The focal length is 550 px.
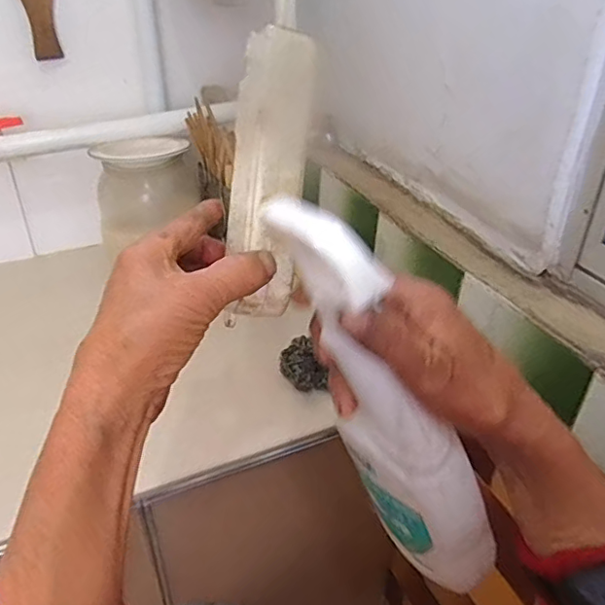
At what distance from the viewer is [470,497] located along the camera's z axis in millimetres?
325

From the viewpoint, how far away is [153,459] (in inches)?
24.76

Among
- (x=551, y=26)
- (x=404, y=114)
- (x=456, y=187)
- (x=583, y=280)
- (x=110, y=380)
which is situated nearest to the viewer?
(x=110, y=380)

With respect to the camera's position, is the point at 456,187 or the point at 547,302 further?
the point at 456,187

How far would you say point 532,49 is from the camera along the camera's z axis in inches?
18.02

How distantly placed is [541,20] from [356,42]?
316 millimetres

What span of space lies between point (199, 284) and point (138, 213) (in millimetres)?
637

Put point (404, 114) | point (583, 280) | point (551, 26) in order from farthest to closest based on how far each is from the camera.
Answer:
1. point (404, 114)
2. point (583, 280)
3. point (551, 26)

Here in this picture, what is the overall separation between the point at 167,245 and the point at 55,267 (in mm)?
729

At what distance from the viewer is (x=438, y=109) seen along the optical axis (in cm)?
59.6

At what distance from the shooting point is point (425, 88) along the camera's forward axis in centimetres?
60.7

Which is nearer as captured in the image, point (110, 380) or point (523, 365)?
point (110, 380)

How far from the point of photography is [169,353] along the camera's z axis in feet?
0.815

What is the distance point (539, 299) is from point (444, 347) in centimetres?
26.5

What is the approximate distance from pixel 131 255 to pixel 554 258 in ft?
1.272

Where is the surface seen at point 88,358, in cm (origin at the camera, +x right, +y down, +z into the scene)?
(-9.3, 2.4, 24.1)

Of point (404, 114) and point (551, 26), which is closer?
point (551, 26)

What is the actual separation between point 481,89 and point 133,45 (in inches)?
22.77

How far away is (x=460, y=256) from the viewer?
0.554 metres

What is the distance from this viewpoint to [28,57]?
80.7cm

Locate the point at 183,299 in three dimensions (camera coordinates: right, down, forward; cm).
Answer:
(-5.5, -0.2, 25.2)

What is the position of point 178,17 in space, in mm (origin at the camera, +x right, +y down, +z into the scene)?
(-192, -441, 838)

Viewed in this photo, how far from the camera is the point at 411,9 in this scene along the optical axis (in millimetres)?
588
